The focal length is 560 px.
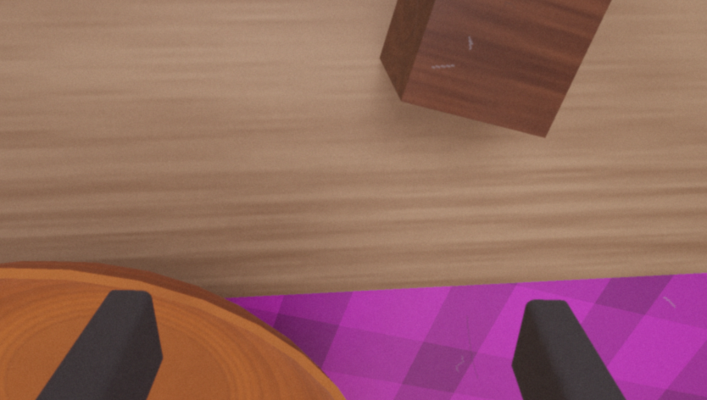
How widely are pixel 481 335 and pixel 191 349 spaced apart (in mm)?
113

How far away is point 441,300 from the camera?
0.214m

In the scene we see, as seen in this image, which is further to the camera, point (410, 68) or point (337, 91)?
point (337, 91)

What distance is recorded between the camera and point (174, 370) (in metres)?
0.211

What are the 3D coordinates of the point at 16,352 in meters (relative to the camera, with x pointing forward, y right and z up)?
(0.199, -0.121, -0.054)

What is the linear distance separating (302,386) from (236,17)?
12.3cm

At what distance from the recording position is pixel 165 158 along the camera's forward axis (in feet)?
0.568

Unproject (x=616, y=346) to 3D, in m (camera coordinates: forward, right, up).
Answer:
(0.235, 0.111, -0.062)

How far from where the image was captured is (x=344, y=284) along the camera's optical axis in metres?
0.203

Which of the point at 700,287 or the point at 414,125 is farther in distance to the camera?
the point at 700,287

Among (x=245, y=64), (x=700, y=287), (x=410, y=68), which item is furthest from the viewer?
(x=700, y=287)

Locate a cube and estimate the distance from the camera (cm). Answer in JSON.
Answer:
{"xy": [490, 56], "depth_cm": 12.7}

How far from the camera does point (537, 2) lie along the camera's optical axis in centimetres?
12.3

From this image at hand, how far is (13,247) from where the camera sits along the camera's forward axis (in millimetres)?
183

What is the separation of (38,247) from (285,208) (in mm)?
82

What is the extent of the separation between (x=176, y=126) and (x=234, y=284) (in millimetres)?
61

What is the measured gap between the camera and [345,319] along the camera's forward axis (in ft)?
0.704

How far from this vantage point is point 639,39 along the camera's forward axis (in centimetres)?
16.9
